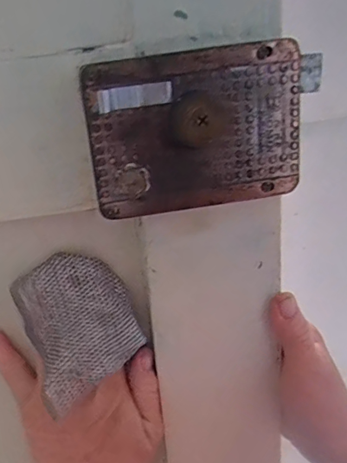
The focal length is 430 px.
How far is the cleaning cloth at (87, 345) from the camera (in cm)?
28.8
